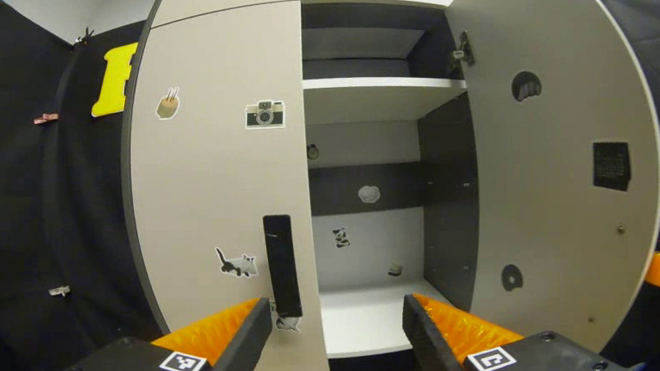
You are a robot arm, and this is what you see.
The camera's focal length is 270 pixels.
Kindly provide the distance between pixel (215, 355) and pixel (279, 222). Use m. Roughly is fine. Just the number.
0.20
Pixel (417, 226) or the black vertical handle, which one's closer? Don't guess: give "null" if it isn't shown.
black vertical handle
Point to any shelves. Don't guess: give "null" if it isn't shown.
(374, 96)
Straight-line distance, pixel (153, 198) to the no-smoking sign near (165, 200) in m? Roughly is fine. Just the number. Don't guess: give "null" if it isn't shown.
null
